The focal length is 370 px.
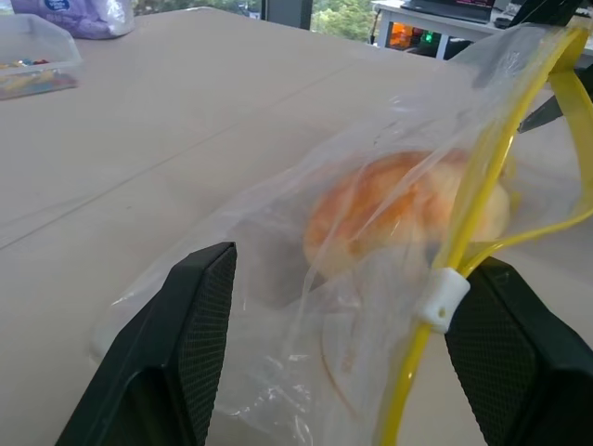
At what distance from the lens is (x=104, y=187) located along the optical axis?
8.54 inches

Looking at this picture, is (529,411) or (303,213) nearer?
(529,411)

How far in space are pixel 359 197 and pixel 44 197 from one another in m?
0.175

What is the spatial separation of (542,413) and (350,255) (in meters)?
0.103

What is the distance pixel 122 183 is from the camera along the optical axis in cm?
22.1

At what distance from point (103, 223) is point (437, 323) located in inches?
7.04

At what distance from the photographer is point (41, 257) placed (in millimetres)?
170

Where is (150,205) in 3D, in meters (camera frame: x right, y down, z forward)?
(-0.083, -0.010, 0.207)

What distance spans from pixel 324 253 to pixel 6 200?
178 millimetres

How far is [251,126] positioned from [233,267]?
0.714ft

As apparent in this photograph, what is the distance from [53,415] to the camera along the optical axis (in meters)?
0.119

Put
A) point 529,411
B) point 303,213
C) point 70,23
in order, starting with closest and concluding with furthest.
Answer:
1. point 529,411
2. point 303,213
3. point 70,23

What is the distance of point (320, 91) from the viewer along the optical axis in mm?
383

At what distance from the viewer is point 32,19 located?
38.9 centimetres

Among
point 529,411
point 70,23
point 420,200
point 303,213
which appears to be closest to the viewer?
point 529,411

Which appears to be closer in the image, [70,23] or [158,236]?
[158,236]

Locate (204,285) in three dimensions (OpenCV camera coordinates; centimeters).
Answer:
(-1.8, 1.3, 7.3)

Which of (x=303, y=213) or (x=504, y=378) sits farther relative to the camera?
(x=303, y=213)

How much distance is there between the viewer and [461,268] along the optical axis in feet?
0.245

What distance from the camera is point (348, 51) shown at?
533mm

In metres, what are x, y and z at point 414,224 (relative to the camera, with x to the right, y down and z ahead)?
(0.049, 0.001, 0.151)

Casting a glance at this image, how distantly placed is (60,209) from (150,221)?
0.167 feet

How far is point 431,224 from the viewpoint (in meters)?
0.149
